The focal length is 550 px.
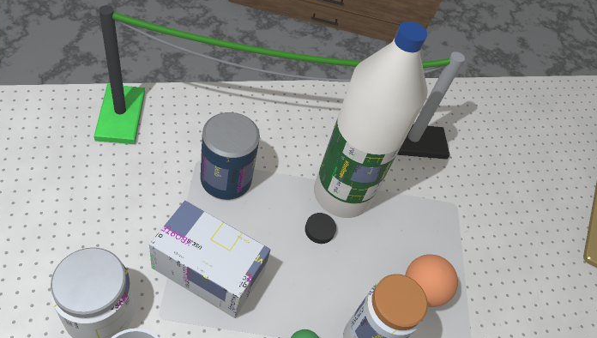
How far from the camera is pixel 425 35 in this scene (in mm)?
561

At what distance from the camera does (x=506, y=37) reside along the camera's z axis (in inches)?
102.14

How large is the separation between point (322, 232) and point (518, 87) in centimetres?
51.0

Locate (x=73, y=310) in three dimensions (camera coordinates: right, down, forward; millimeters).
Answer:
(-228, 143, 555)

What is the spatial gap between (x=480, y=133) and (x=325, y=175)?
334mm

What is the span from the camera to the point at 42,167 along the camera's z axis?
2.465 ft

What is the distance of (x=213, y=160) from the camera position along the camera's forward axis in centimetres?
70.0

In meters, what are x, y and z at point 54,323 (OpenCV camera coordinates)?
(-0.284, 0.180, 0.639)

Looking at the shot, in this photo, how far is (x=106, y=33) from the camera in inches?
26.71

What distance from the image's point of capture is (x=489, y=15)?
2.669 meters

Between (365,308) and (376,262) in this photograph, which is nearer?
(365,308)

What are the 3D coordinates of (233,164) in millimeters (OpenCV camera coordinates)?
(-83, -6, 698)

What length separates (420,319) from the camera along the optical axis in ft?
1.867

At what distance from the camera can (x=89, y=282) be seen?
57.3cm

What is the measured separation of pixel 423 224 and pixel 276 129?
0.264 metres

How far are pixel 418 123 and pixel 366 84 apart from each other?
0.267 m

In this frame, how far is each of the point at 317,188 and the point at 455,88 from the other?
36.3cm

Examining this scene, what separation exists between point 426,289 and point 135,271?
0.364 metres

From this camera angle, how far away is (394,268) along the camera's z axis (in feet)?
2.479

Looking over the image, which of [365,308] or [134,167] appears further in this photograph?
[134,167]
